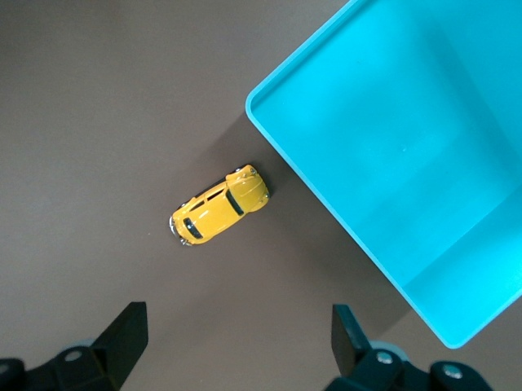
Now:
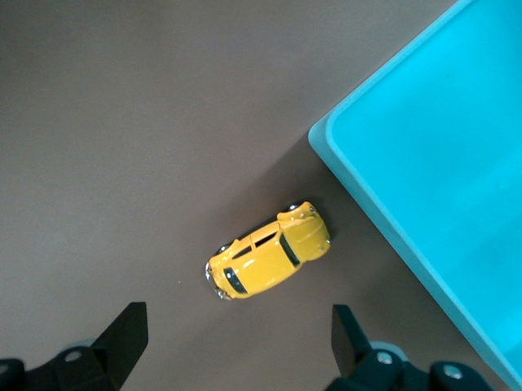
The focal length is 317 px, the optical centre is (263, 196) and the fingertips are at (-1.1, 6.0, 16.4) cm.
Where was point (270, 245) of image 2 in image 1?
[219, 199]
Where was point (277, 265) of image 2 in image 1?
[225, 215]
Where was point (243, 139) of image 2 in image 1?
[195, 114]
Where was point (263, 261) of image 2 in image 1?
[214, 212]
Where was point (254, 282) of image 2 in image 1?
[208, 229]
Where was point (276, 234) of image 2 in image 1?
[223, 190]
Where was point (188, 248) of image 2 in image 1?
[154, 206]
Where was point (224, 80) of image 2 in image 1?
[177, 66]
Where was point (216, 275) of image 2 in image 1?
[178, 226]
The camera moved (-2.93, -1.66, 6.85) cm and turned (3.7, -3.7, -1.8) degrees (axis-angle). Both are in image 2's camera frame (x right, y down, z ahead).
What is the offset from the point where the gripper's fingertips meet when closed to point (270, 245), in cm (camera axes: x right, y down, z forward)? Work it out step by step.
Same point in image 1: (219, 199)
Lens distortion: small
Corrected for the turn = (219, 199) rotated by (-3.7, 3.7, 1.8) degrees = (239, 218)
Shift in x = 239 - 270 = -31 px
Pixels from centre = 239 - 263 = -24 px
Depth = (focal length × move right - pixels from centre × move ahead) / shift = (317 × (-2.93) - (-24) × 6.85) / (-31) = (-928.81 - (-164.4)) / (-31) = -764.41 / (-31) = 24.7 cm
Right of the camera = (x - centre x) × depth / focal length = (270 - 263) × 24.7 / 317 = 0.5 cm
Down from the camera = (y - centre y) × depth / focal length = (245 - 196) × 24.7 / 317 = 3.8 cm
Offset = (right, down, depth) - fingertips = (0.5, 3.8, 24.7) - (-1.1, 6.0, 16.4) = (1.6, -2.2, 8.3) cm
Between the fingers? no
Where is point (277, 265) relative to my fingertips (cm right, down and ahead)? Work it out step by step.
Same point in image 1: (225, 215)
Lens distortion: small
Corrected for the turn = (225, 215) rotated by (-3.7, 3.7, 1.8) degrees = (245, 235)
Shift in x = 245 - 277 = -32 px
Pixels from centre = 245 - 263 = -18 px
Depth = (focal length × move right - pixels from centre × move ahead) / shift = (317 × (-2.93) - (-18) × 6.85) / (-32) = (-928.81 - (-123.3)) / (-32) = -805.51 / (-32) = 25.2 cm
Right of the camera = (x - centre x) × depth / focal length = (277 - 263) × 25.2 / 317 = 1.1 cm
Down from the camera = (y - centre y) × depth / focal length = (265 - 196) × 25.2 / 317 = 5.5 cm
Offset = (right, down, depth) - fingertips = (1.1, 5.5, 25.2) - (-1.1, 6.0, 16.4) = (2.2, -0.5, 8.8) cm
Between the fingers? no
